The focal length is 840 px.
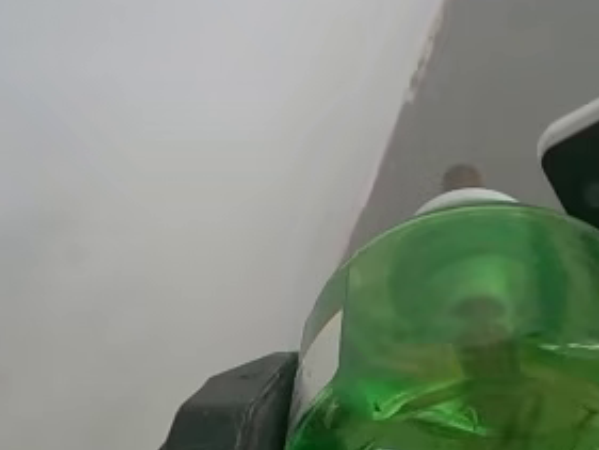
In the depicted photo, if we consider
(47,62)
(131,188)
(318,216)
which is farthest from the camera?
(318,216)

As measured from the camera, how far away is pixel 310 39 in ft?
1.563

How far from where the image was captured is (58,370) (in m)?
0.352

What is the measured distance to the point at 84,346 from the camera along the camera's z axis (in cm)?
36.6

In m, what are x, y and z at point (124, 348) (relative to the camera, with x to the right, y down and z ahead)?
(-0.081, 0.058, 0.401)

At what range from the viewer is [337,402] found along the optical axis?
3.10 inches

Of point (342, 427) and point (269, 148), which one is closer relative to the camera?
point (342, 427)

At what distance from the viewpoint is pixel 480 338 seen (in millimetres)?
77

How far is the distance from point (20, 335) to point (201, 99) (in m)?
0.128

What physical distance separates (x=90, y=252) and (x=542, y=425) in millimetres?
285

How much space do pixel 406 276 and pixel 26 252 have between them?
23.7 cm

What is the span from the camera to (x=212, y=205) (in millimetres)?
433

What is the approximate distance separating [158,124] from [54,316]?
0.087 metres

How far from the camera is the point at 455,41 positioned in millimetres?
723

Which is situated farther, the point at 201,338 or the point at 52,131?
the point at 201,338

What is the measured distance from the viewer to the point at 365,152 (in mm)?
680

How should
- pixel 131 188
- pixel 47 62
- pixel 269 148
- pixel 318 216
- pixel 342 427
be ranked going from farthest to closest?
1. pixel 318 216
2. pixel 269 148
3. pixel 131 188
4. pixel 47 62
5. pixel 342 427

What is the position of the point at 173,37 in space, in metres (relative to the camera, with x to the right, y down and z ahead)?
(-0.048, -0.072, 0.342)

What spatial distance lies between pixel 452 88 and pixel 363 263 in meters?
0.648

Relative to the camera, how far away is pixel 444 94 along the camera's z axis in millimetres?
723

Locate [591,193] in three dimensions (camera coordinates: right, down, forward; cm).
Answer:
(8.6, -1.0, 24.3)

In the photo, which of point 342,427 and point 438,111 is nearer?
point 342,427

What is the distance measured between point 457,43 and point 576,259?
0.661m
